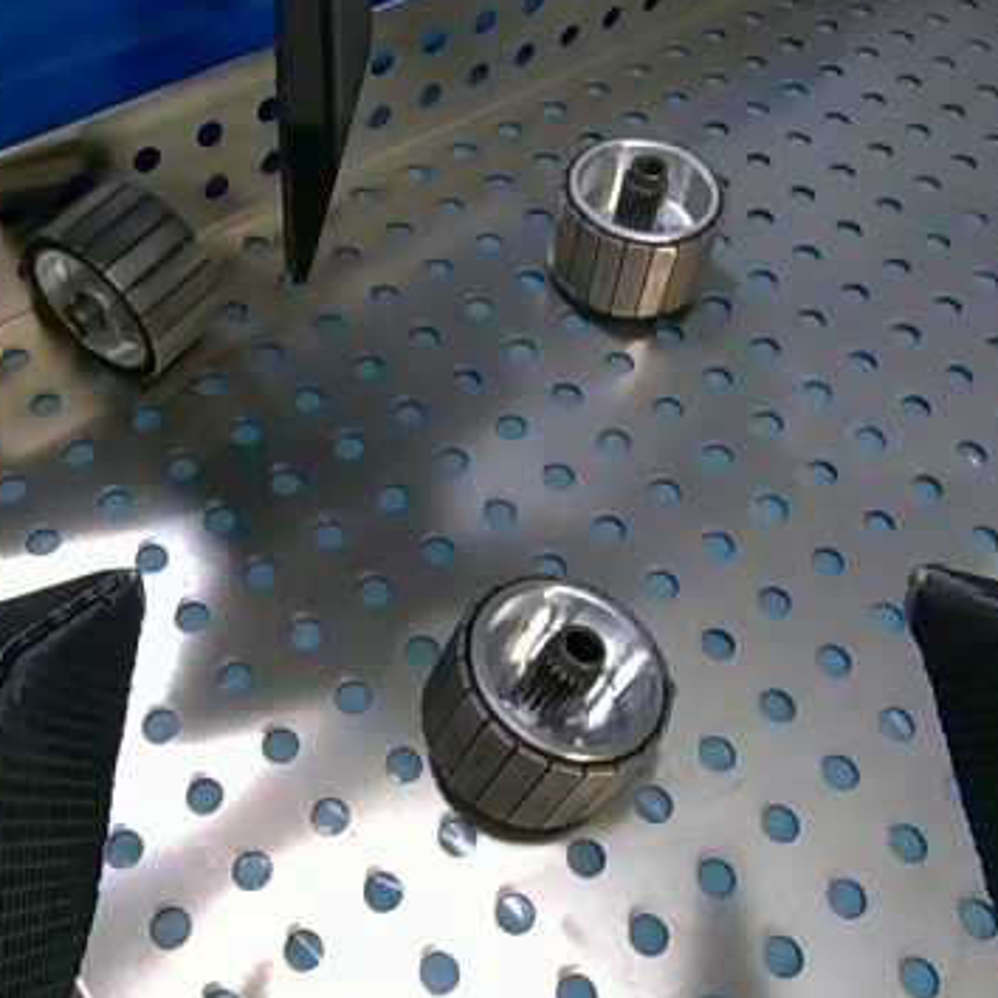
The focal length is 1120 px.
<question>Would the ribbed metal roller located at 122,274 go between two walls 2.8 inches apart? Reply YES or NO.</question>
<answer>YES</answer>
